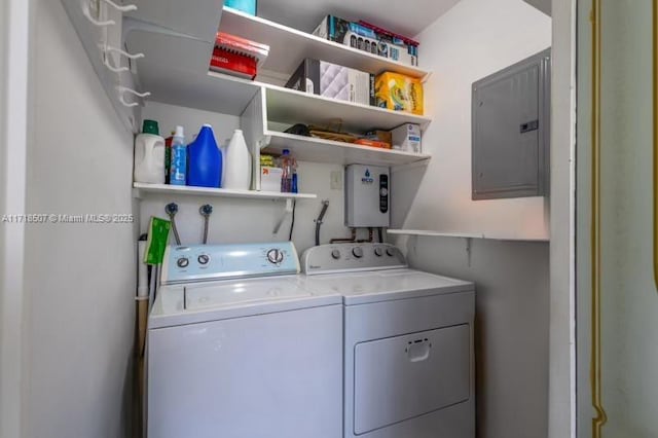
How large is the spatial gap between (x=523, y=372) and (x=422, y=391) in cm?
50

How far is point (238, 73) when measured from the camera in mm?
1422

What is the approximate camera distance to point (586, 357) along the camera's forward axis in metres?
0.45

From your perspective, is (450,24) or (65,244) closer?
(65,244)

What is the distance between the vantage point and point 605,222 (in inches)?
16.8

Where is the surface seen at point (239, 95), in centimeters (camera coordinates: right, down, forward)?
(-47, -64, 153)

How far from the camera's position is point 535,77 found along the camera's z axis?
128 cm

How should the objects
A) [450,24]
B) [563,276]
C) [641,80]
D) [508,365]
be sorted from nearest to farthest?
[641,80], [563,276], [508,365], [450,24]

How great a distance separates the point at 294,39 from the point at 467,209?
1.30 m

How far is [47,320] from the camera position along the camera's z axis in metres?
0.48

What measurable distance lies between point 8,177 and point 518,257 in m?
1.67

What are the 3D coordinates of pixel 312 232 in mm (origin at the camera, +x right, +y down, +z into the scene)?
(-116, 95, 2012)

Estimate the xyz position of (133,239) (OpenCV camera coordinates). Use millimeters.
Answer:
(-909, 93, 1369)

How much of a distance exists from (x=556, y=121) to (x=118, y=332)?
135 centimetres

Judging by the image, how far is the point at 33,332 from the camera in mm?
424

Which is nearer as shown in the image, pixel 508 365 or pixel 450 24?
pixel 508 365

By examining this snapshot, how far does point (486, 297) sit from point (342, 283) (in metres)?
0.76

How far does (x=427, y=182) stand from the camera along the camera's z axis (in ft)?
6.23

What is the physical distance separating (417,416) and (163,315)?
117 centimetres

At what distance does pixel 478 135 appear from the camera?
1530 mm

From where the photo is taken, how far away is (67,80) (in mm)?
537

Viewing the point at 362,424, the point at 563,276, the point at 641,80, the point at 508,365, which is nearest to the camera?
the point at 641,80

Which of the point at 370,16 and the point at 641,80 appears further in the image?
the point at 370,16
